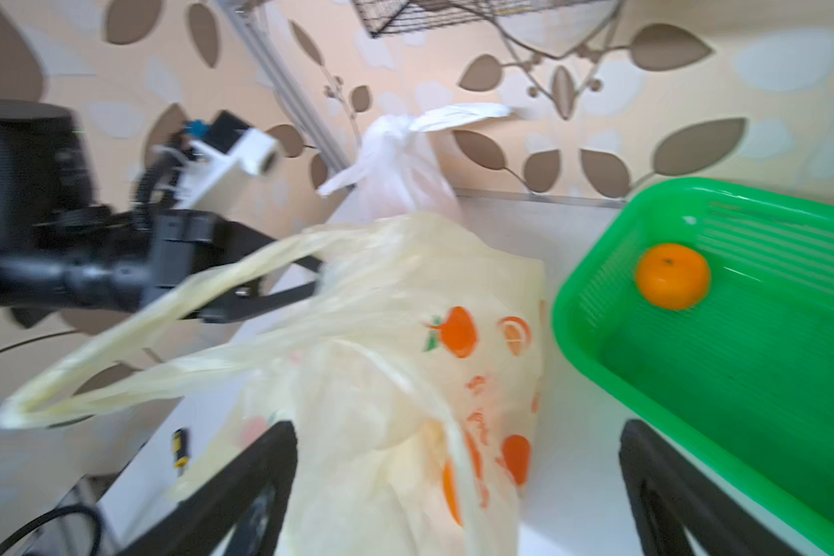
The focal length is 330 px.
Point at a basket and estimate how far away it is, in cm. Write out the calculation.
Pixel: (765, 375)
Endpoints: (737, 185), (737, 487)
Size in the image = 487 - 185 = 302 px
Actual size ≈ 27.9 cm
Depth = focal length · actual size / size in the image = 330 · 27.9 / 302 = 30.5 cm
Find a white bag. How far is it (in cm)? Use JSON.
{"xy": [404, 185], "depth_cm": 46.4}
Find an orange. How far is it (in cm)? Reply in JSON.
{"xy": [672, 274], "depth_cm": 38.3}
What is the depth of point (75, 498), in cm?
56.9
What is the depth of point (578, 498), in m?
0.332
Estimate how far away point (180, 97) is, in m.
0.604
